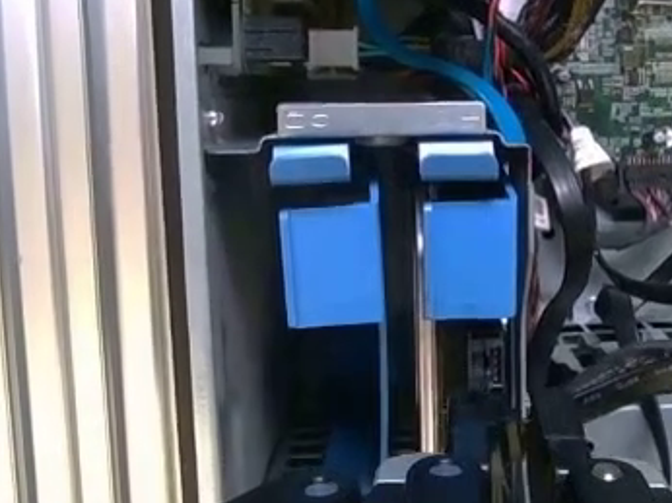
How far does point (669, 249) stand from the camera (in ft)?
0.987

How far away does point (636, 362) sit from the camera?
17.6cm

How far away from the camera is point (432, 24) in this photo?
230mm

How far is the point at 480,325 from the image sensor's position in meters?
0.173

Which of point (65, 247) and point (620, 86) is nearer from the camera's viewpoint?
point (620, 86)

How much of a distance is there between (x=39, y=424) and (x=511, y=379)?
9.20 inches

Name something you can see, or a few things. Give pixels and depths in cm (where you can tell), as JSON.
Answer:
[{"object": "disk", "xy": [467, 253], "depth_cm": 16.4}, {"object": "black cable", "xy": [575, 245]}]

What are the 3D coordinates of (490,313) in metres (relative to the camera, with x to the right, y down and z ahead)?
(0.034, 0.014, 0.167)

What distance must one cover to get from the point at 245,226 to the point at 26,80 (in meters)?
0.168

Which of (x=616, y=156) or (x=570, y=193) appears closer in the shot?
(x=570, y=193)

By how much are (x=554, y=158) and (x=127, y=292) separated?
19.8 cm

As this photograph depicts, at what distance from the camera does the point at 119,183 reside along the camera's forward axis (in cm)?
32.2

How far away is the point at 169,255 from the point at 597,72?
0.186 metres

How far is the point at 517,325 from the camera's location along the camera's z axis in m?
0.173

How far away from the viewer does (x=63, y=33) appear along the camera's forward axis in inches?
12.28

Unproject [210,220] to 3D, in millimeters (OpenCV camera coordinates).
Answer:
(-25, -7, 161)

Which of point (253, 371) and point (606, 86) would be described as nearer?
point (253, 371)

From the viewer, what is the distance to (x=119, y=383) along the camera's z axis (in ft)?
1.103
